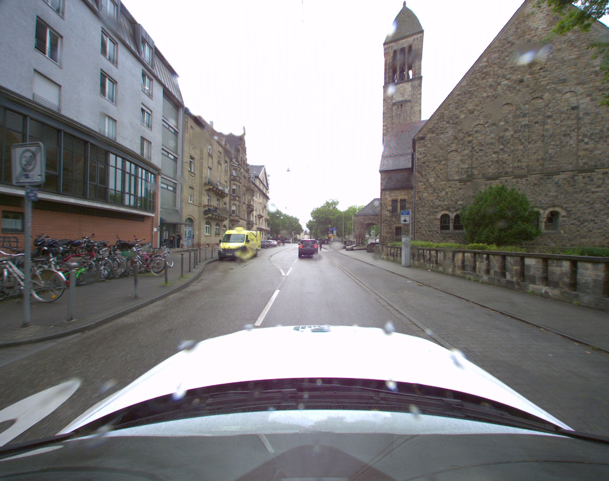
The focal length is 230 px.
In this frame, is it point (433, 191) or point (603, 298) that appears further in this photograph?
point (433, 191)

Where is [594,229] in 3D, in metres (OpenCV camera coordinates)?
(19.85, -0.67, 15.81)

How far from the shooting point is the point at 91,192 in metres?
20.2

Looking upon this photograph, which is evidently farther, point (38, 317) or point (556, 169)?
point (556, 169)

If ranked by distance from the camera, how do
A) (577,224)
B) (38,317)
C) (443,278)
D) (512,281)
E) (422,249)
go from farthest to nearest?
(577,224), (422,249), (443,278), (512,281), (38,317)

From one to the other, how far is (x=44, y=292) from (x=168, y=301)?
2506mm

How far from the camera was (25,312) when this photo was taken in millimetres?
4350

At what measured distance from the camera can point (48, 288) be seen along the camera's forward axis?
509 cm

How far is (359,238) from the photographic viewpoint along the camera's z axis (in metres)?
50.8

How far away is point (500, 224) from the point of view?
700 inches

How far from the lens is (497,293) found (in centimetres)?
618

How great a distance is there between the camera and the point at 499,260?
7206mm

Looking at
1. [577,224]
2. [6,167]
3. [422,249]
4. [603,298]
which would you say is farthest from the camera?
[577,224]

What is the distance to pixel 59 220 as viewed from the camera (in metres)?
12.8

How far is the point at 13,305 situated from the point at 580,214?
91.7 feet

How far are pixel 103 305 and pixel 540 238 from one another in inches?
977

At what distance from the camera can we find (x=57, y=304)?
4.90 m

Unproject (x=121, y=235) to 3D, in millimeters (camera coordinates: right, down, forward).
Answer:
(-14033, -254, 17032)

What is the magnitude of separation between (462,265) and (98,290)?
39.3ft

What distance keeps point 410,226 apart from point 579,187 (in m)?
11.4

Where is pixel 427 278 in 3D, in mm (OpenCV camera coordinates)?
(4580, 1494, 8767)

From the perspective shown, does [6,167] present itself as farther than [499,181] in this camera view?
No

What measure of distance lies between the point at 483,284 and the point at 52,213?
2051 centimetres
